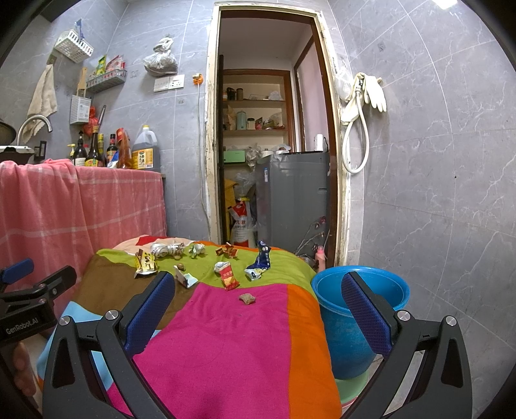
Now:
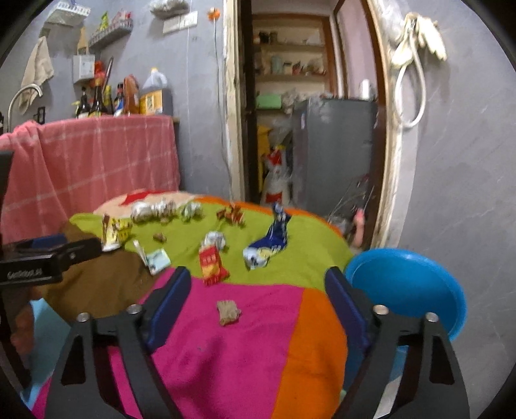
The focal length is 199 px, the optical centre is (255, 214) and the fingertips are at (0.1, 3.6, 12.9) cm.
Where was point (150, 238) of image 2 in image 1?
[172, 268]
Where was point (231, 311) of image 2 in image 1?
[250, 297]
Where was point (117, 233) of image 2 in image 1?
[149, 263]
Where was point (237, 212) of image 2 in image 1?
[232, 250]
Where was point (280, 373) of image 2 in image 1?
[287, 321]
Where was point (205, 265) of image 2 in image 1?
[226, 277]
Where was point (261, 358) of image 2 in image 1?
[274, 316]
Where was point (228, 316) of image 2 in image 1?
[249, 299]
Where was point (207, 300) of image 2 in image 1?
[231, 296]
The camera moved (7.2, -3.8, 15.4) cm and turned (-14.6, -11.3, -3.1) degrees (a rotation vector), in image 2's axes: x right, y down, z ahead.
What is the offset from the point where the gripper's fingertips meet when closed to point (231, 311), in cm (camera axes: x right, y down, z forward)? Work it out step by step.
Match in image 1: (250, 297)
Lens distortion: small
Corrected for the turn = (250, 297) rotated by (14.6, 11.3, 3.1) degrees = (286, 243)
Shift in y = 243 - 311 = -68 px
Pixels from centre = 243 - 214 = 29 px
Depth = (focal length * move down - pixels from centre * move ahead) / shift = (199 * (-3.8) - 29 * 15.4) / (-68) = (-756.2 - 446.6) / (-68) = -1202.8 / (-68) = 17.7 cm
Right of the camera: about -2.4 cm
Down from the camera: about 9.5 cm
Offset = (right, down, depth) - fingertips = (-2.4, 9.5, 17.7) - (0.1, 3.6, 12.9) = (-2.5, 5.9, 4.8) cm
Would the fingertips close on that exact spot? no
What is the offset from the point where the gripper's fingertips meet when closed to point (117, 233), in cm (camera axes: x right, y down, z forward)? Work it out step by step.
Match in image 1: (149, 263)
Lens distortion: too large to triangulate
Depth by eye: about 25.7 cm
Right of the camera: about -21.9 cm
Down from the camera: about 2.9 cm
Offset = (right, down, depth) - fingertips = (-21.9, 2.9, 25.7) - (0.1, 3.6, 12.9) = (-22.0, -0.7, 12.8) cm
Would the fingertips close on that exact spot? no
